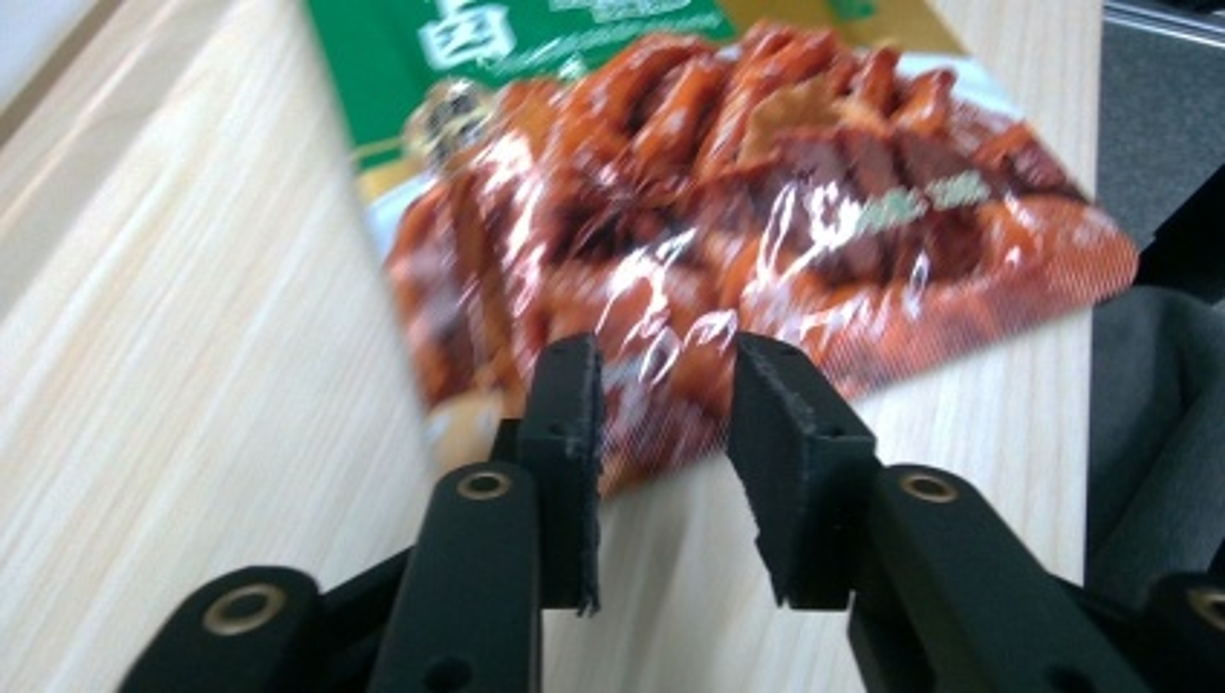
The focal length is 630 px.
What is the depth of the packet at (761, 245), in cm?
14.4
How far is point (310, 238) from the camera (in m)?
0.151
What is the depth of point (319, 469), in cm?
13.2
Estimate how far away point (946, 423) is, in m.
0.136
